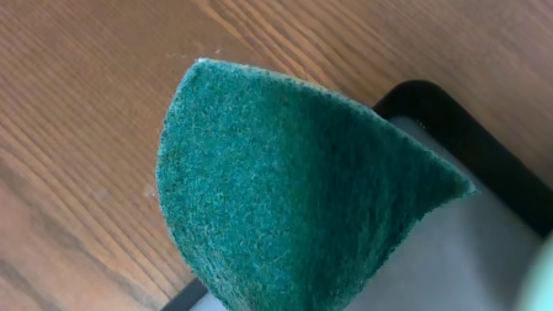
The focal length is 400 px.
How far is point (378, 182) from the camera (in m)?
0.081
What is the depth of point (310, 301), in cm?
7.7
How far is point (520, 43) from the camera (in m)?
0.319
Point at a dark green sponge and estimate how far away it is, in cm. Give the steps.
Location: (301, 186)
Opposite edges: (197, 274), (355, 103)
Size in the image = √((355 − 197)² + (274 − 103)²) = 233 px
Actual size ≈ 4.9 cm
Distance = focal length × actual size / size in the image = 400 × 4.9 / 233 = 8.4 cm
